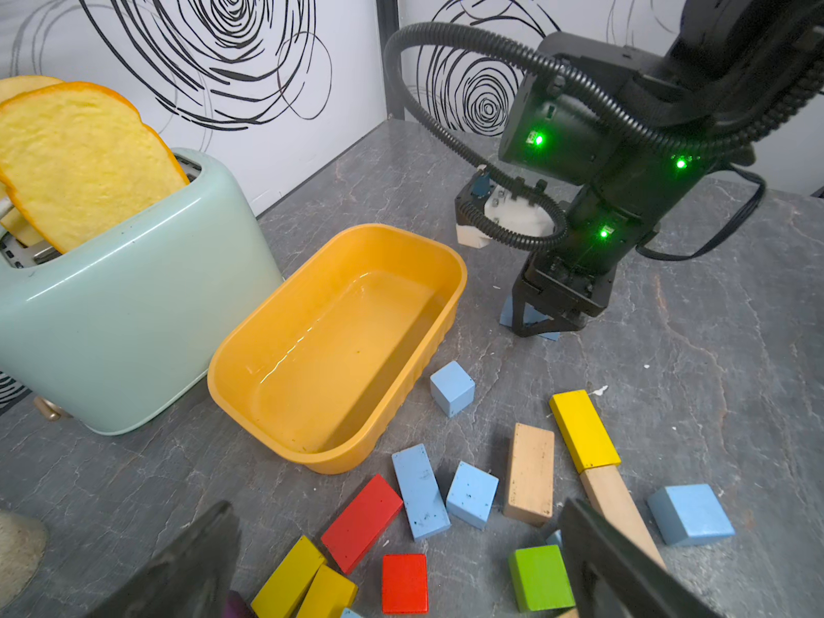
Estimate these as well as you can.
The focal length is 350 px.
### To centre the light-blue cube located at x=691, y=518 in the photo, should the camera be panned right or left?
right

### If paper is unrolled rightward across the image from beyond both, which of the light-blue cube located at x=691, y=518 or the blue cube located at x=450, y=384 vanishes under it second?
the light-blue cube

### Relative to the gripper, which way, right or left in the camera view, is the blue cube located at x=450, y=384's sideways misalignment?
right

